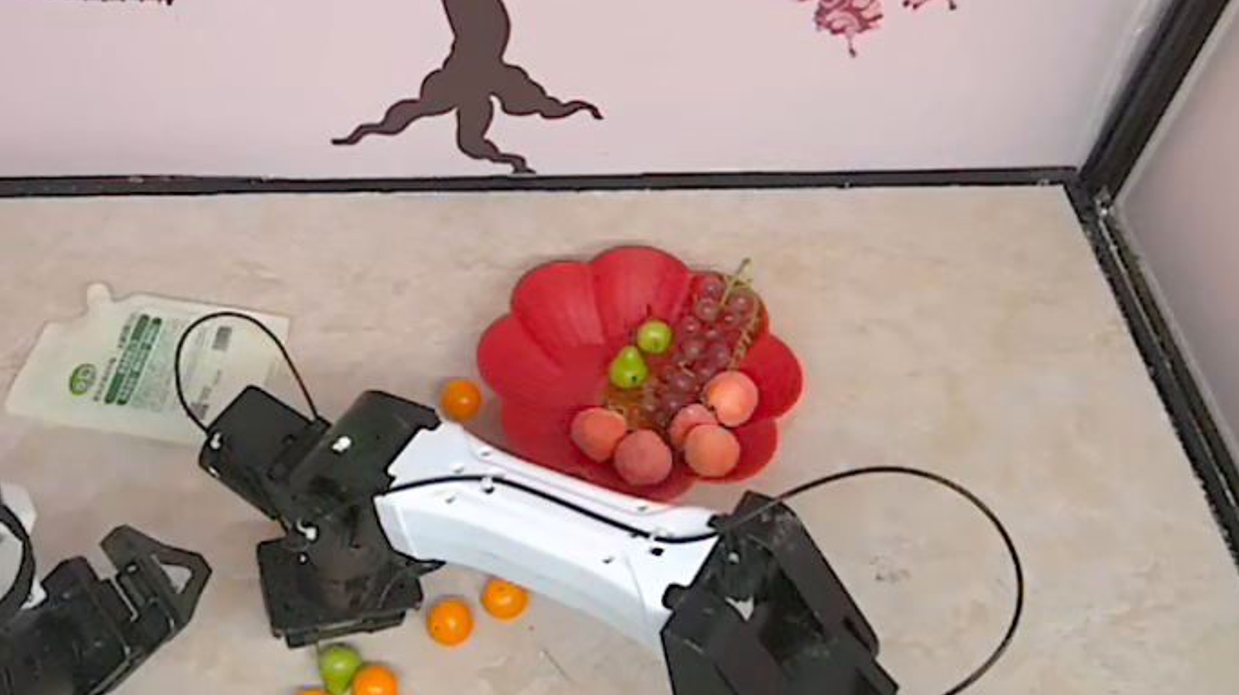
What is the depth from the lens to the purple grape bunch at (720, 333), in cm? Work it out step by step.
Edges: (699, 404), (741, 262)
Actual size ≈ 12.7 cm
Size in pixels = √((741 − 699)² + (404 − 262)²) = 148 px
Focal length ≈ 1310 px
Depth = focal length × actual size / size in pixels = 1310 × 12.7 / 148 = 112.4 cm
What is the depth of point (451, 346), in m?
1.11
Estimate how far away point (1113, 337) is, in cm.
112.4
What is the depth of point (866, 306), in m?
1.15
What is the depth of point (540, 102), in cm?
121.6
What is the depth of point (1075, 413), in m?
1.07
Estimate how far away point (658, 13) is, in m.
1.16
